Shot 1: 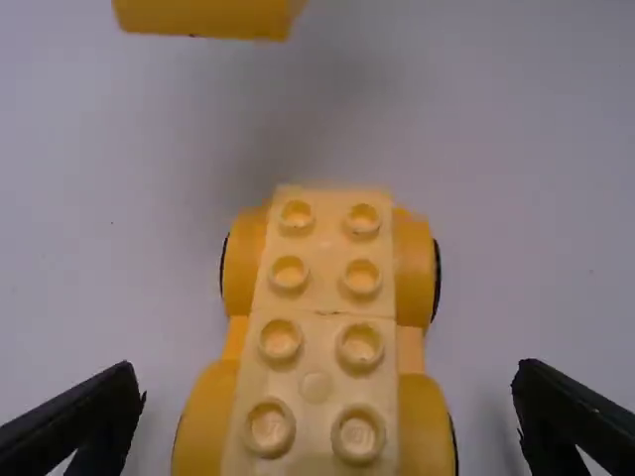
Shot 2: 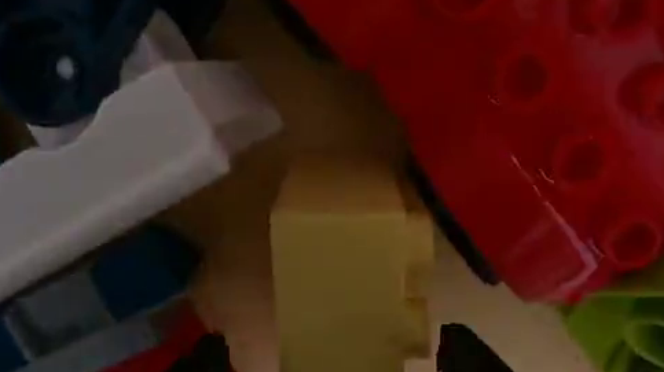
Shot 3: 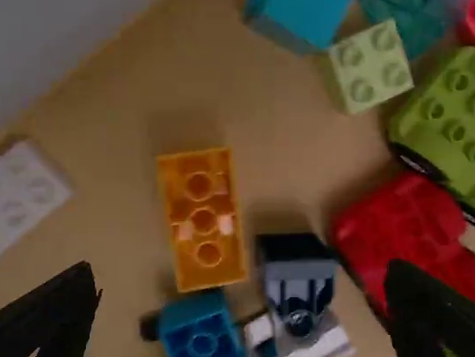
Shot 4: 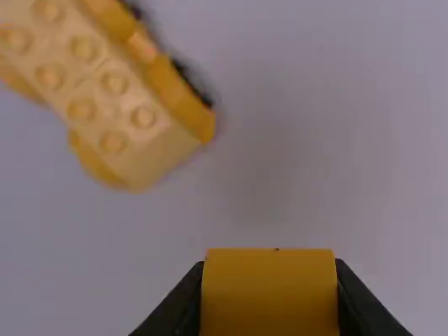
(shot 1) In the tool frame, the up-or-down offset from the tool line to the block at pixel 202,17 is 79 millimetres up.
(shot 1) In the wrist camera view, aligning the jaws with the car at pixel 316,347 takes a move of 3 millimetres to the left and 18 millimetres up.
